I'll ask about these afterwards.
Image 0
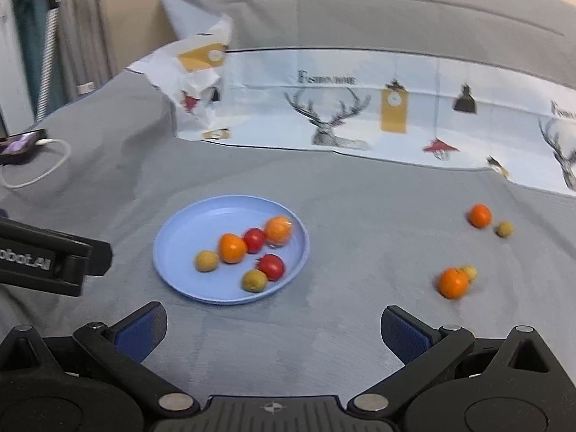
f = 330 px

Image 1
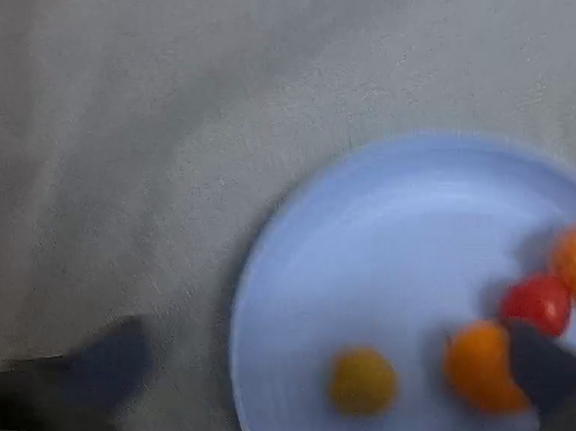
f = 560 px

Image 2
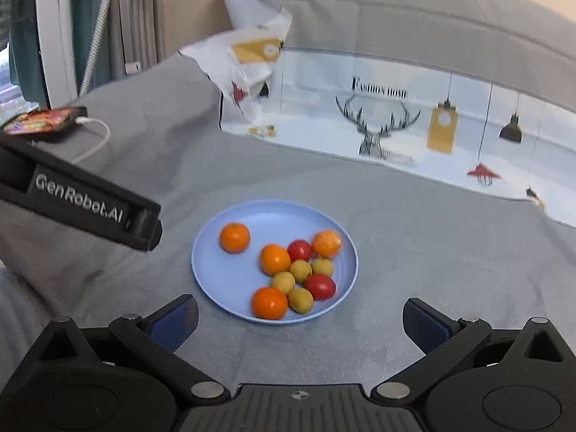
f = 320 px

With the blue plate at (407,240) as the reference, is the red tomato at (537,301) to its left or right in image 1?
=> Right
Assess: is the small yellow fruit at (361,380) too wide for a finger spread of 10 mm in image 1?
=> Yep
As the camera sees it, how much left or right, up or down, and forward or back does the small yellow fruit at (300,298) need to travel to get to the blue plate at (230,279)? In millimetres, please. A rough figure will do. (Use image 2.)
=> Left by 81 mm, up by 14 mm and forward by 30 mm
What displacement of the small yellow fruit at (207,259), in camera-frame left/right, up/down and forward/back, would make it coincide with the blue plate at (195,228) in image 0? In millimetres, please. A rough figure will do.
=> Left by 31 mm, up by 39 mm and forward by 63 mm
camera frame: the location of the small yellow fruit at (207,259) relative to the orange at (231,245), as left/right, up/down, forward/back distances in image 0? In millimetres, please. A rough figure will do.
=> Left by 29 mm, down by 17 mm and back by 8 mm
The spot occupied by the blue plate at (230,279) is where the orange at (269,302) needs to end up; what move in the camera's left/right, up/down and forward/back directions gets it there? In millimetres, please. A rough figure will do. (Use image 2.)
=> Left by 51 mm, up by 14 mm and forward by 46 mm
